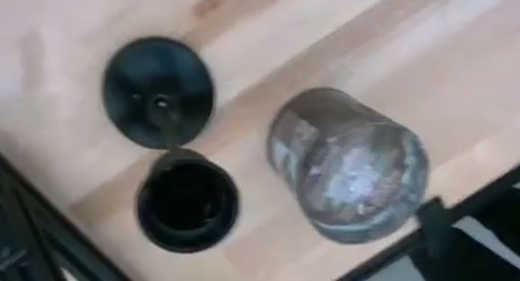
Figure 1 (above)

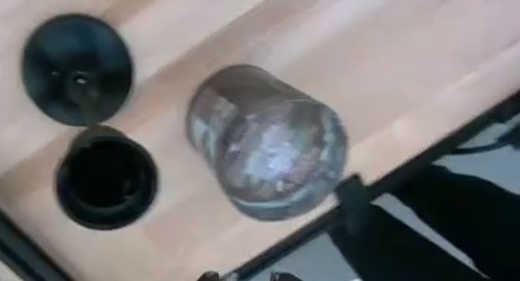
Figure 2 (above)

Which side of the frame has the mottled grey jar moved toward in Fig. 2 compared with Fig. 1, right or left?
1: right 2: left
2
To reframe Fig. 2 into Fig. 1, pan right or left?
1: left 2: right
1
